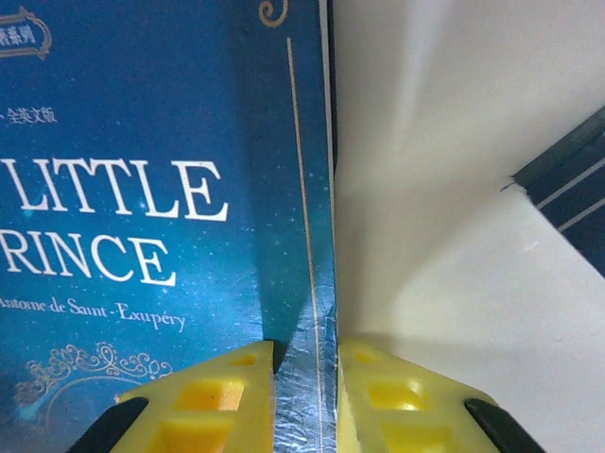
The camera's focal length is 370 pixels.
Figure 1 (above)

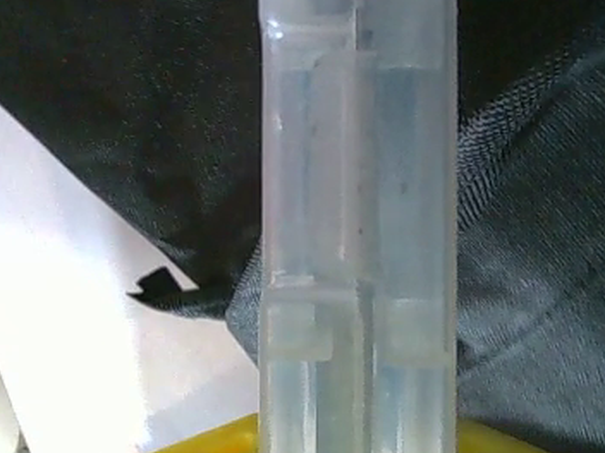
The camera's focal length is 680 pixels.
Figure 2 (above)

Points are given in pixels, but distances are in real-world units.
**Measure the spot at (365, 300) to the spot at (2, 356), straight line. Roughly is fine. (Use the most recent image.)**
647 mm.

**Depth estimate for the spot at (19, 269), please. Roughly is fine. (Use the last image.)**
514 mm.

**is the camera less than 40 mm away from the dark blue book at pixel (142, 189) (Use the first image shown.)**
No.

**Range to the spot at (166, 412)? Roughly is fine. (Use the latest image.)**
411 mm.

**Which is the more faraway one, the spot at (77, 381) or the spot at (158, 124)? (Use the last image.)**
The spot at (77, 381).

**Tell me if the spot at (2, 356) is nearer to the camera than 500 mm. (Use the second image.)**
No.

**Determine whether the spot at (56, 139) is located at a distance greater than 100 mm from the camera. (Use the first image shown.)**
No.

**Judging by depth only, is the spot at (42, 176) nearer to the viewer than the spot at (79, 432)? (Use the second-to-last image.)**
Yes.

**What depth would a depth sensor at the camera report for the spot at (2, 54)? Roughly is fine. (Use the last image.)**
173 mm.

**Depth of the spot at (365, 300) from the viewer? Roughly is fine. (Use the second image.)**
58 mm.

